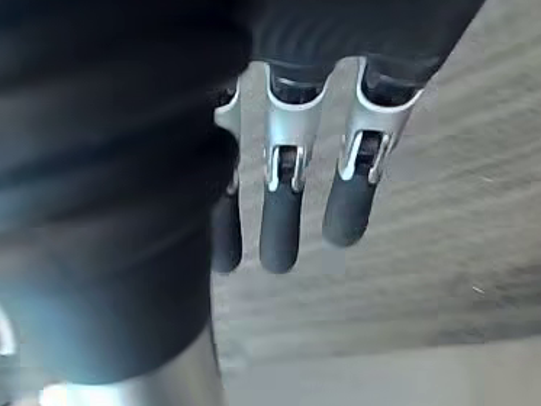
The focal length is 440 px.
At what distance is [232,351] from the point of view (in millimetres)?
841

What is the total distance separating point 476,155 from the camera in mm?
610

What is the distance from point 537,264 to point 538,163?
4.73 inches

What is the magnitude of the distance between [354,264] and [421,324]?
0.396ft

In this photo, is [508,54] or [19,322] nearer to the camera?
[19,322]

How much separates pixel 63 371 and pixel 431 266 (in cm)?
62.7

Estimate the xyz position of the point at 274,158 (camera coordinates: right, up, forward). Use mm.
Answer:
(1, 15, 156)

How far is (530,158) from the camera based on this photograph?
1.911ft

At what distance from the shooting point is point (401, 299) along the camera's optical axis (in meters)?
0.67

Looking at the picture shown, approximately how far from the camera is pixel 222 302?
846 mm

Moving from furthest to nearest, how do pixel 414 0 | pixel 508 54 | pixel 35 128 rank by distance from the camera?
pixel 508 54 > pixel 414 0 > pixel 35 128

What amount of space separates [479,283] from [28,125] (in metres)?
0.65

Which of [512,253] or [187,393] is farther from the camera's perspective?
[512,253]

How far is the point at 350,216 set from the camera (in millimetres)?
179

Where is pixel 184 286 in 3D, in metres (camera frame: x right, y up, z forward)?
(-0.014, -0.014, 0.070)

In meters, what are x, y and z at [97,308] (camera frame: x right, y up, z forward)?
(-0.025, -0.015, 0.060)

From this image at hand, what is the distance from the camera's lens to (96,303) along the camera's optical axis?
6.0cm

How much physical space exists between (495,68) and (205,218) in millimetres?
611

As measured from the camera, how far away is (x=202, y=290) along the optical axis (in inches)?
3.03

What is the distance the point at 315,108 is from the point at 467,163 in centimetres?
53.1

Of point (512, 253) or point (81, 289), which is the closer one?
point (81, 289)

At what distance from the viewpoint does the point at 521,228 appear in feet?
1.94

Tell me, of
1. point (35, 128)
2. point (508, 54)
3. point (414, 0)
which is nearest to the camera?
point (35, 128)
